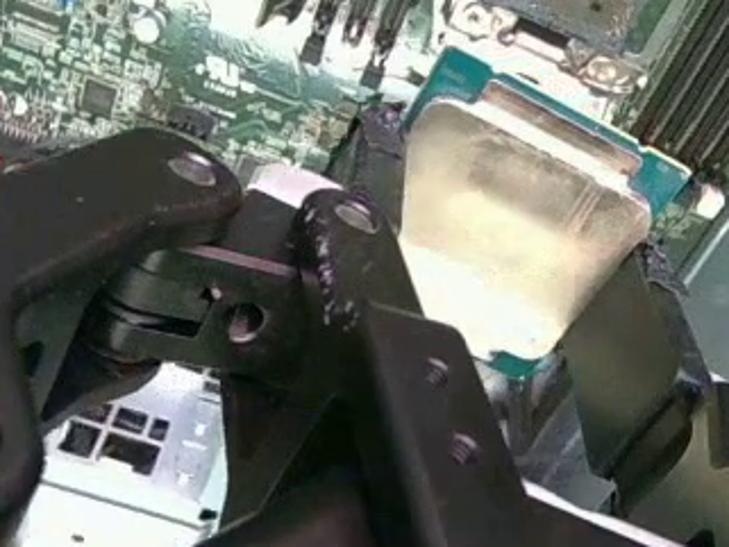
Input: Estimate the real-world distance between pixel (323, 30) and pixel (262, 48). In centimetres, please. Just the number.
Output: 2.5
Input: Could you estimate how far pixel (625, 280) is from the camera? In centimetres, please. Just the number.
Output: 14.5
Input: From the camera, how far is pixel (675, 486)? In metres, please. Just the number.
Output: 0.108
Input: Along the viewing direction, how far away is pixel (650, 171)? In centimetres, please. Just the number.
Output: 14.1
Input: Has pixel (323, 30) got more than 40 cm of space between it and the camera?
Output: No.
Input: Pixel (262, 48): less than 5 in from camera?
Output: No.
